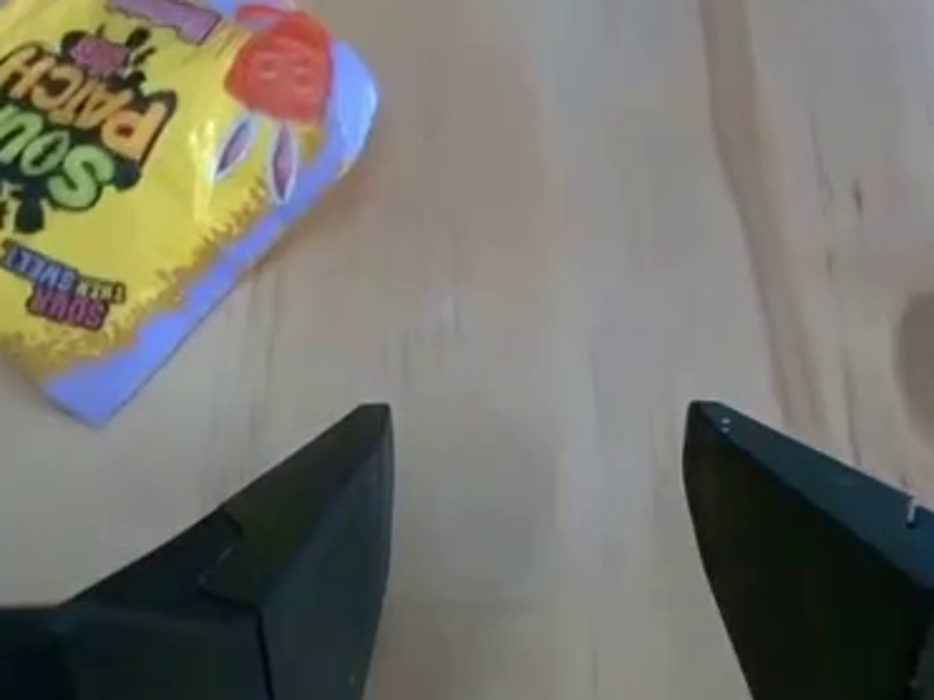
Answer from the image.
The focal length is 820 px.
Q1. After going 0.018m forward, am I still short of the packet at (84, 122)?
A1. Yes

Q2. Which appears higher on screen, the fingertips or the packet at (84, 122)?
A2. The packet at (84, 122)

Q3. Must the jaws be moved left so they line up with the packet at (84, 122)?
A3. Yes

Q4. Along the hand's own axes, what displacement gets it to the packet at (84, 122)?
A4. Left: 0.073m, then up: 0.036m, then forward: 0.035m

